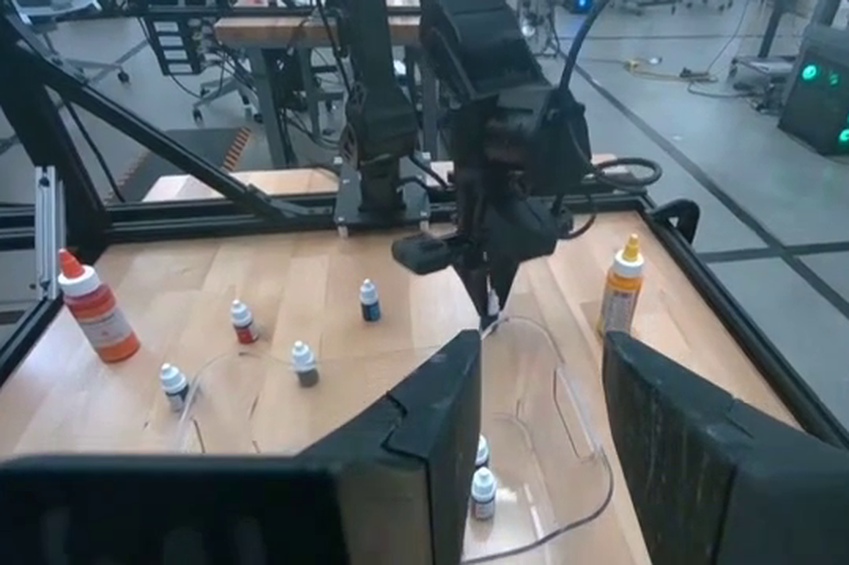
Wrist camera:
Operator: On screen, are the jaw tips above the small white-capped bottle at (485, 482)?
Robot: Yes.
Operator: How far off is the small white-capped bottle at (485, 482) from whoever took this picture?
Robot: 364 millimetres.
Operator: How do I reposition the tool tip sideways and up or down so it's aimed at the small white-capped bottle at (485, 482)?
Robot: 16 millimetres to the left and 205 millimetres down.
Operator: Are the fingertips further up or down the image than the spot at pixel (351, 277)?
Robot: Down.
